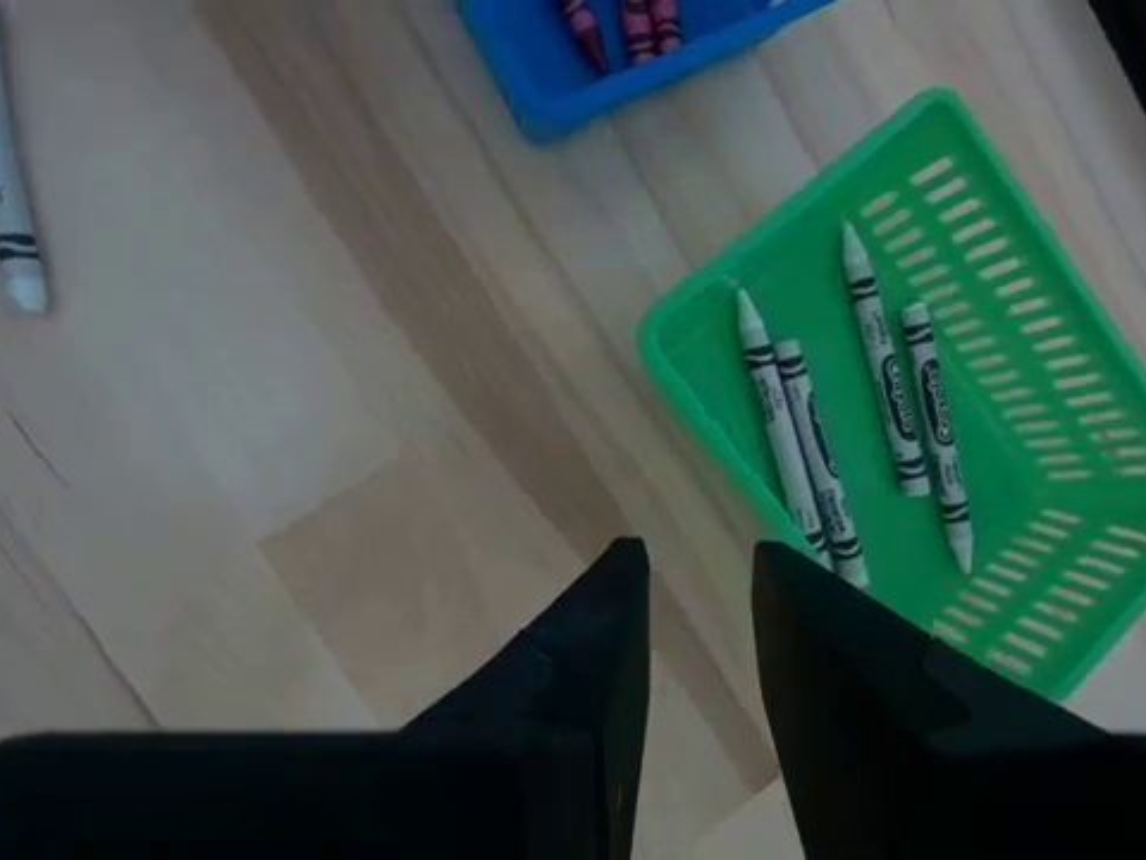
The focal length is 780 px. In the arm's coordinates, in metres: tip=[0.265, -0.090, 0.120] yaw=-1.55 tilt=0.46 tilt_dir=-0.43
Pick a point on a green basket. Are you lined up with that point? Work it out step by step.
Green basket: at (1058, 407)
Going straight down, the gripper lands at: (578, 519)
Gap right in the image ≈ 0.149 m
Gap up in the image ≈ 0.035 m
Image right, in the arm's axes = (cos(yaw), sin(yaw)) = (cos(-1.55), sin(-1.55)) = (0.021, -1.000)
Image up, in the arm's axes = (-sin(yaw), cos(yaw)) = (1.000, 0.021)
Move = gap right × image right + gap up × image up = 0.149 × (0.021, -1.000) + 0.035 × (1.000, 0.021) = (0.038, -0.148) m
Target = tip + move = (0.265, -0.090) + (0.038, -0.148) = (0.303, -0.238) m
Length of the move = √(0.038² + (-0.148)²) = 0.153 m
Lined up (within 0.02 m)? 0.153 ≥ 0.02, so no
